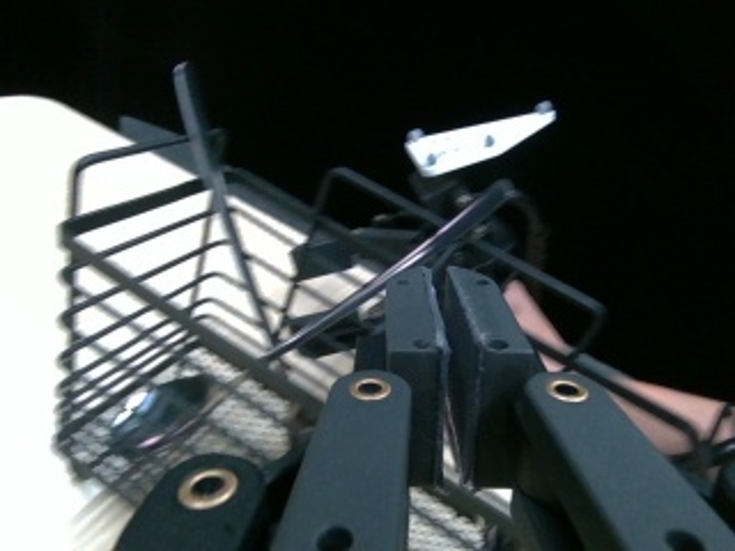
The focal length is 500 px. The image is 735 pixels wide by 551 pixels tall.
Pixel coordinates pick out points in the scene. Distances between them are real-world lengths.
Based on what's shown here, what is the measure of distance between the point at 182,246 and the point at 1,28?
1.26 m

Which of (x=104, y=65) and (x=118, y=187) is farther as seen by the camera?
(x=104, y=65)

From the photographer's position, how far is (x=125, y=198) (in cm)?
40.2

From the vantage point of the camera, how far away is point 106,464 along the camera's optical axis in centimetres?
21.1

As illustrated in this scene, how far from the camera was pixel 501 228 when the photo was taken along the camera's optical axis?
27.3cm

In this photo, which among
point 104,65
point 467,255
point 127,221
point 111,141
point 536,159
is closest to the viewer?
point 467,255

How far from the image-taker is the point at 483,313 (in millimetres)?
89

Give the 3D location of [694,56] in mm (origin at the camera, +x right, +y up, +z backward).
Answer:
(616, 413, -899)

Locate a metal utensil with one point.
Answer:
(152,407)

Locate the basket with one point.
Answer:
(136, 276)

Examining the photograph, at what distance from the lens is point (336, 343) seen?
0.833ft

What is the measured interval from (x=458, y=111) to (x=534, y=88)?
18.0 centimetres

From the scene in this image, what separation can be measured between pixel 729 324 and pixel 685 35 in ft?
2.07

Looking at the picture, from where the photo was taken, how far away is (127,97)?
161.1cm

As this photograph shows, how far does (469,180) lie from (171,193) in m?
0.16

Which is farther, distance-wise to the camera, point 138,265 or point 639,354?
point 639,354

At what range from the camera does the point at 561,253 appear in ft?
3.90

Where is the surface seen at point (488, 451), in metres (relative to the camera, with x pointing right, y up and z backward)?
(0.020, -0.029, -0.080)

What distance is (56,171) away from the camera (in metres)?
0.41
